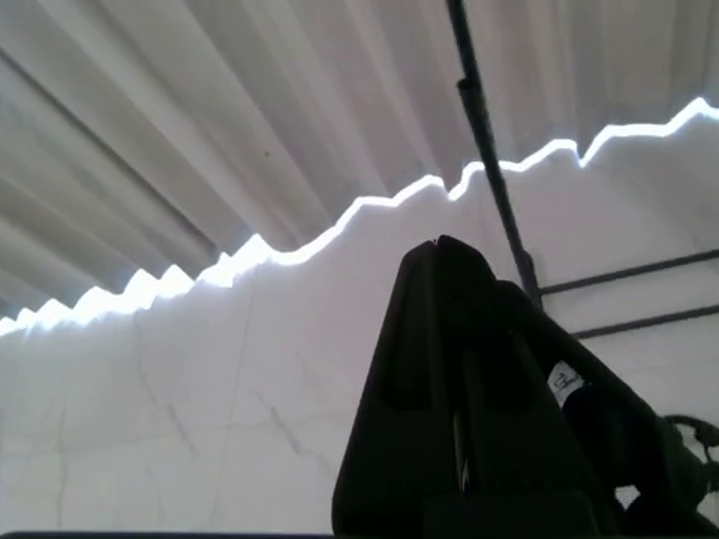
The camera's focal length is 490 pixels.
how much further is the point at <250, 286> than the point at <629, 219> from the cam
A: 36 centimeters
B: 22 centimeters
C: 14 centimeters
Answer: A
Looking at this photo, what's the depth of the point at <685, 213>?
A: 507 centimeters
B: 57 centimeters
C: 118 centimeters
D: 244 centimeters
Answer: C
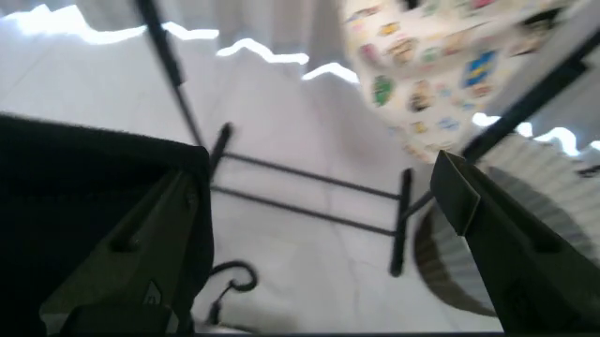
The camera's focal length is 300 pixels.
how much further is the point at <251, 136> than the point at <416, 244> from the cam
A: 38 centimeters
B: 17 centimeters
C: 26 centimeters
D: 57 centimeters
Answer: B
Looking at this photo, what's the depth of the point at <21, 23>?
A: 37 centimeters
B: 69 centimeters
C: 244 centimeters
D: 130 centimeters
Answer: D
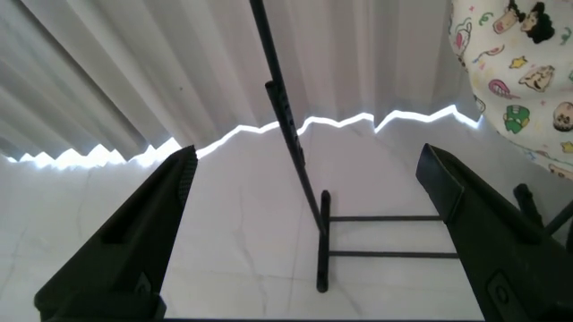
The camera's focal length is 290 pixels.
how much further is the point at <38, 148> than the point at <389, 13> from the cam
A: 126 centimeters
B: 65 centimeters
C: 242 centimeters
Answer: B
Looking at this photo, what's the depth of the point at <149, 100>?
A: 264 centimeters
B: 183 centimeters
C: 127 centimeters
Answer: C
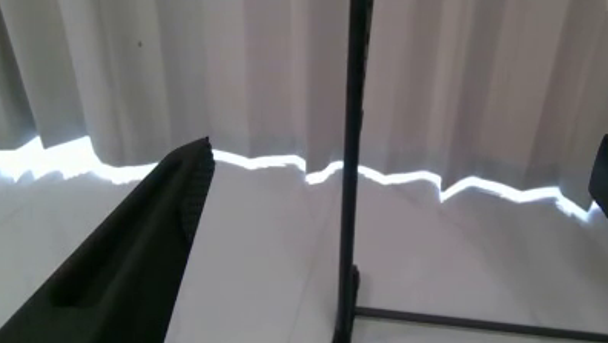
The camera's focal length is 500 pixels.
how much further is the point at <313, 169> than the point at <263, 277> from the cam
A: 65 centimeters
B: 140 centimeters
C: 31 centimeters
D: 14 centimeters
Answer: C
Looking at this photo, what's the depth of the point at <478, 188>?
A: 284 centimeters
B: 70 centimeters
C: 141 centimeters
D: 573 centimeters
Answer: C
